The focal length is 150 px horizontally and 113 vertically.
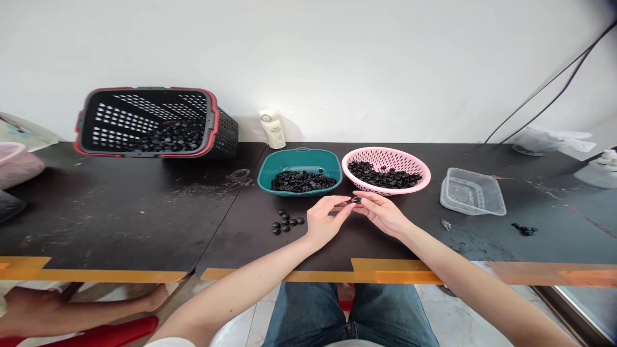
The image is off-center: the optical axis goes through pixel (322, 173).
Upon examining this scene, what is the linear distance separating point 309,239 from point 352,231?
0.437ft

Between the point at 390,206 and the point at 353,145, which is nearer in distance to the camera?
the point at 390,206

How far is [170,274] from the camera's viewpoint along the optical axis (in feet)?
0.949

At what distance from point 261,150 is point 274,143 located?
75 mm

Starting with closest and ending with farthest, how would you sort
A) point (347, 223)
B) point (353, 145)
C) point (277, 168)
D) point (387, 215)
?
1. point (387, 215)
2. point (347, 223)
3. point (277, 168)
4. point (353, 145)

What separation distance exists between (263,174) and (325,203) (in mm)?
219

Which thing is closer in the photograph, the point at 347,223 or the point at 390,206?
the point at 390,206

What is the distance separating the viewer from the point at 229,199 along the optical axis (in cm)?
42.8

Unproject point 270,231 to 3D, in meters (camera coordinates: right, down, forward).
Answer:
(-0.120, 0.178, 0.355)

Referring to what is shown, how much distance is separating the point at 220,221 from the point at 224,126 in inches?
14.83

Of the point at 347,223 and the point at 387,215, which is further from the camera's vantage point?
the point at 347,223

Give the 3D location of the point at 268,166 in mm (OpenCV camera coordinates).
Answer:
(-154, -28, 436)

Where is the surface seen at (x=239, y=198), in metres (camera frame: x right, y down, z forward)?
(-0.232, 0.092, 0.430)

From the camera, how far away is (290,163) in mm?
503

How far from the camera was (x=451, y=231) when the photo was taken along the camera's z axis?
0.362 meters

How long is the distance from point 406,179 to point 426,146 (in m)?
0.419

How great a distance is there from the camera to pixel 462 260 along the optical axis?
0.844ft

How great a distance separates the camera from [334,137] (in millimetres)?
671

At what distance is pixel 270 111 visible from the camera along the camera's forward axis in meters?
0.499

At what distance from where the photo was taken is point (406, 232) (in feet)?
0.934

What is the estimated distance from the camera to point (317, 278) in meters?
0.282

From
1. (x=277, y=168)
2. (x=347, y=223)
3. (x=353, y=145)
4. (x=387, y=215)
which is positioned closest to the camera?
(x=387, y=215)

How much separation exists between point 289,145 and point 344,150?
0.243 m
